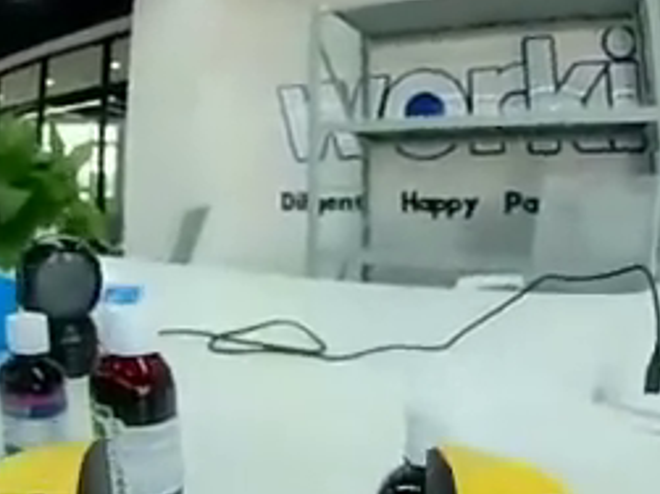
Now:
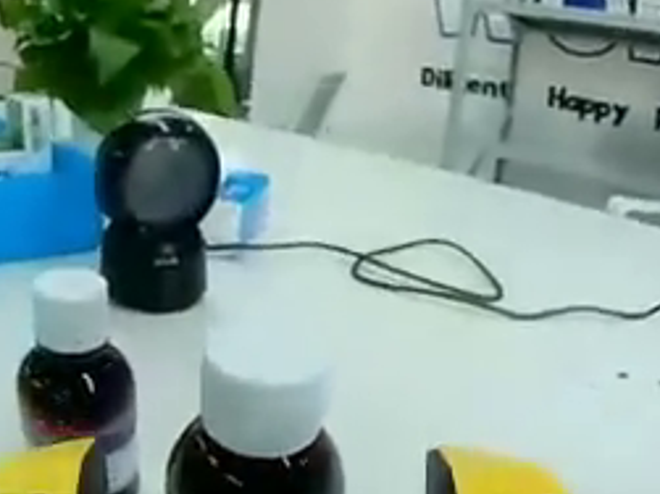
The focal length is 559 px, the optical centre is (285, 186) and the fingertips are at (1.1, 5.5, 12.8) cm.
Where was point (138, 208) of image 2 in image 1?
[46, 304]
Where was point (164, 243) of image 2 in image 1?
[67, 325]
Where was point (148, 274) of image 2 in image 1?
[58, 350]
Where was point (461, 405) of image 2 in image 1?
[291, 429]
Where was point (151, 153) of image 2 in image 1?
[52, 265]
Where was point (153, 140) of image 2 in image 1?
[53, 256]
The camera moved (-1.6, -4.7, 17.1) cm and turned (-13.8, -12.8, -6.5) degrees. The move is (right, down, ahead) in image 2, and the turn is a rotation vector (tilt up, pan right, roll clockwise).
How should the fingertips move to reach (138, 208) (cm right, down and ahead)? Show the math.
Match in image 1: (46, 304)
Lens distortion: too large to triangulate
Estimated depth ≈ 36.7 cm
Right of the camera ≈ -9.9 cm
Down from the camera ≈ 1.5 cm
From the fingertips = (right, down, depth) - fingertips = (-9.9, 1.5, 36.7) - (1.1, 5.5, 12.8) = (-11.0, -4.0, 23.9) cm
If I closed now, would that point be between the fingertips? no
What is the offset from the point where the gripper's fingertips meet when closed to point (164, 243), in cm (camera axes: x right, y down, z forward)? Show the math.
Match in image 1: (67, 325)
Lens distortion: too large to triangulate
Estimated depth ≈ 37.6 cm
Right of the camera ≈ -8.3 cm
Down from the camera ≈ 3.9 cm
From the fingertips = (right, down, depth) - fingertips = (-8.3, 3.9, 37.6) - (1.1, 5.5, 12.8) = (-9.4, -1.6, 24.8) cm
If I closed now, would that point be between the fingertips? no
